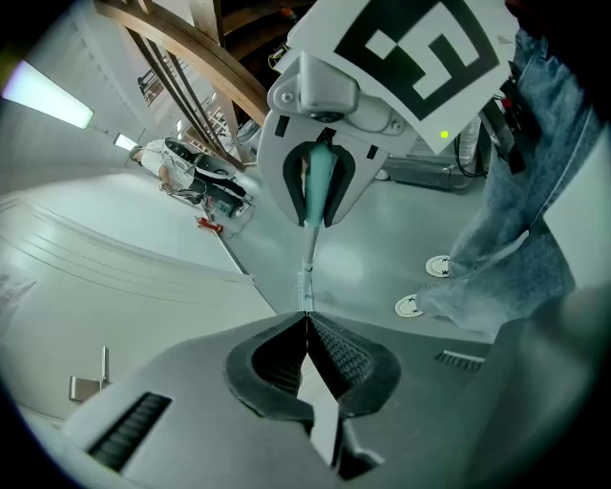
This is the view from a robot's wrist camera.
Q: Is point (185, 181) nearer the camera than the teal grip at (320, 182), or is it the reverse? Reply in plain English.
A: The teal grip at (320, 182) is closest.
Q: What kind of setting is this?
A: An indoor room with a grey floor
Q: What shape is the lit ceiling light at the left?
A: Rectangular
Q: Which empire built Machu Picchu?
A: Machu Picchu was built by the Inca Empire.
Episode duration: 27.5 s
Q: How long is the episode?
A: The episode lasts 27.5 seconds.
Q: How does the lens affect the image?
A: The wide-angle lens bends straight lines and darkens the corners.
